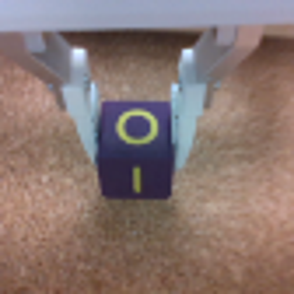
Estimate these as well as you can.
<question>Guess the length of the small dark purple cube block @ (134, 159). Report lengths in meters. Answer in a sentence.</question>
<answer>Along its longest axis, the small dark purple cube block @ (134, 159) measures 0.050 m.</answer>
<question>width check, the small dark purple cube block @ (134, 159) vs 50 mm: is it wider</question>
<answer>no</answer>
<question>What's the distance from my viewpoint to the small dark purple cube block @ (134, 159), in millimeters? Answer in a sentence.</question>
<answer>The distance from the camera to the small dark purple cube block @ (134, 159) is 177 mm.</answer>
